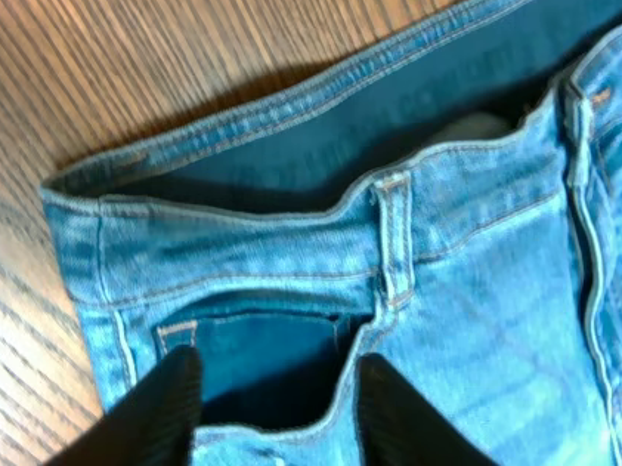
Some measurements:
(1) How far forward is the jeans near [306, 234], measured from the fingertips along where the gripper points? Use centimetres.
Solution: 7.6 centimetres
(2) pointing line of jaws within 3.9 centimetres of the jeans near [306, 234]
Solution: yes
